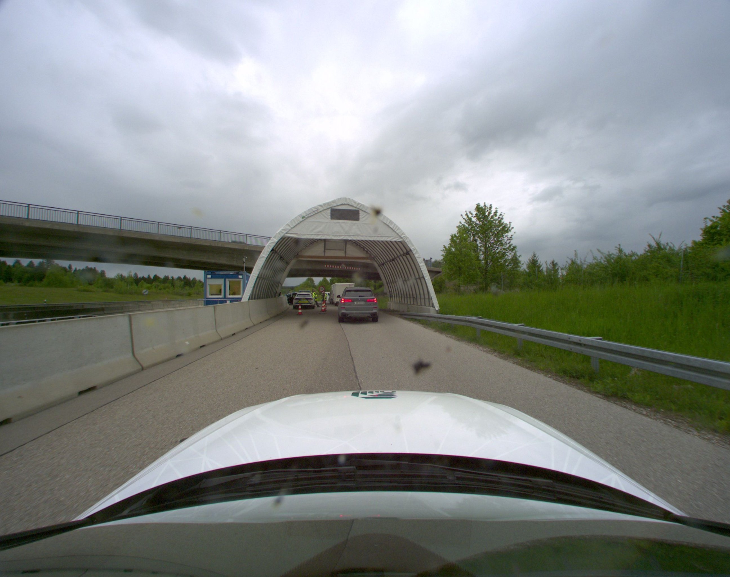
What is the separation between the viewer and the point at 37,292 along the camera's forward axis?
57.9 m

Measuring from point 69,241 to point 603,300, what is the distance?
35.6 m

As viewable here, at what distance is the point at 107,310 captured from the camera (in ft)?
107

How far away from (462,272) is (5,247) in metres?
40.6

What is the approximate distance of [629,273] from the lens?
12.7 metres

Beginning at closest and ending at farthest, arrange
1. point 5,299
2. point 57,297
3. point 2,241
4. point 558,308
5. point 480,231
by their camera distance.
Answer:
point 558,308, point 2,241, point 480,231, point 5,299, point 57,297

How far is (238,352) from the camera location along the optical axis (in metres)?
6.95

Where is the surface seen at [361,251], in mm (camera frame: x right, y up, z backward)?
(-783, 3282, -25457)

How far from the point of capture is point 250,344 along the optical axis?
7908mm

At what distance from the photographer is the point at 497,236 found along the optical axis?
30069 millimetres

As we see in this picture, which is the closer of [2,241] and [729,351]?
[729,351]

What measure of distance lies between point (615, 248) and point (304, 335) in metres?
14.9

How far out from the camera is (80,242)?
75.9ft

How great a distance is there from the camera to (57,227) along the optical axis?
20.9m

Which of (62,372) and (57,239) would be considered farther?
(57,239)

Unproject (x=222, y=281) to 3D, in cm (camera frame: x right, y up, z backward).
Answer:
(-941, 35, -1738)

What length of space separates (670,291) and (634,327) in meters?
2.45

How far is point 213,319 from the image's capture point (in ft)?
29.1

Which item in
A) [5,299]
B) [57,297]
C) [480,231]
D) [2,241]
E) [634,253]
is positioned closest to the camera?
[634,253]

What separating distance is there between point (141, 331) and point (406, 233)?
1262cm

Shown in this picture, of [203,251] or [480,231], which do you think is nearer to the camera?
[203,251]

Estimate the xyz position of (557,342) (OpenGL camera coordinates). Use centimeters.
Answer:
(363, -106, -528)

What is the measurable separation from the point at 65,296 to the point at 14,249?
50036 mm
